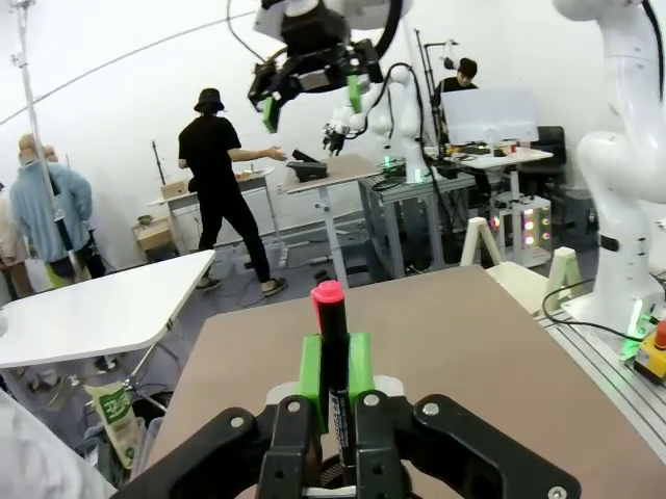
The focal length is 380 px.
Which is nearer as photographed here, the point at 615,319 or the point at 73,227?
the point at 615,319

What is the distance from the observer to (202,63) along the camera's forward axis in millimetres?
3539

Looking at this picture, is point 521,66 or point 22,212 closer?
point 22,212

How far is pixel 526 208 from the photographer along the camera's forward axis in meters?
2.366

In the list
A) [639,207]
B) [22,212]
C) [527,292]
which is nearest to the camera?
[639,207]

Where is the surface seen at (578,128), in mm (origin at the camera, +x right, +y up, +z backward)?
(2278, 1220, -2889)

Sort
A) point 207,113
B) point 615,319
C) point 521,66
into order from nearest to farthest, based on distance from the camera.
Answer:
point 615,319 < point 207,113 < point 521,66

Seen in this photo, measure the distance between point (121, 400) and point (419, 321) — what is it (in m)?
1.471

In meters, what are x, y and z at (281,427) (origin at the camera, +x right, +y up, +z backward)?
(-0.015, -0.049, -0.100)

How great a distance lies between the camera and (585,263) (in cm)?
237.9

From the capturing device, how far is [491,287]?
2.224ft

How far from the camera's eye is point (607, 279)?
602 millimetres

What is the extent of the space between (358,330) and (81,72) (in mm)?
4712

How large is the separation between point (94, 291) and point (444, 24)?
4.168m

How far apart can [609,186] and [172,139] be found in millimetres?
4144

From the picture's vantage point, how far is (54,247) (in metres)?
2.023

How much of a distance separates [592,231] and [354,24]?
2924 mm

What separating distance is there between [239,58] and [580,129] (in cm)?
350.4

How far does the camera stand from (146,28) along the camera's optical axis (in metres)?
3.315

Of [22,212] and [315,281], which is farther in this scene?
[315,281]

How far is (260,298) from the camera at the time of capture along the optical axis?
3.079 m

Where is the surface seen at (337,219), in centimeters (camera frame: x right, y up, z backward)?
(2.4, 42.3, -416.3)

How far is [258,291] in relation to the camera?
3199mm
